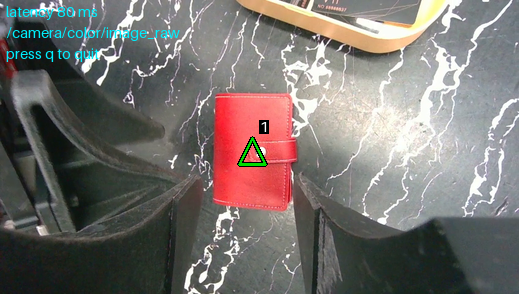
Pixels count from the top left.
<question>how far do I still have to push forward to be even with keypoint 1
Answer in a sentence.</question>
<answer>Ignoring sideways offset, keypoint 1 is ahead of the fingertips along the gripper's axis by 6.9 centimetres.</answer>
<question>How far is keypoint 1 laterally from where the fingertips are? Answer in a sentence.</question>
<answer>With respect to the gripper tips, the lateral displacement of keypoint 1 is 0.2 centimetres right.</answer>
